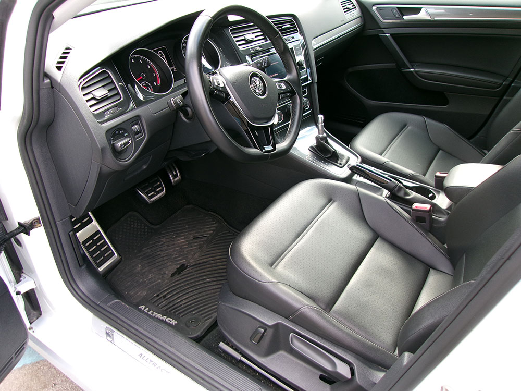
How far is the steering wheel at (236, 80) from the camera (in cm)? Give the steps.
Edge pixels: (243, 5), (243, 161)
Actual span ≈ 36.2 cm
Span in pixels = 161 - 5 = 156 px
Focal length ≈ 410 px
Distance = focal length * actual span / span in pixels = 410 * 36.2 / 156 = 95.1 cm
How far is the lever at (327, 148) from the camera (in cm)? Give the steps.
Edge pixels: (317, 116), (346, 164)
Actual span ≈ 18.3 cm
Span in pixels = sqrt((346 - 317)^2 + (164 - 116)^2) = 56 px
Distance = focal length * actual span / span in pixels = 410 * 18.3 / 56 = 134.0 cm
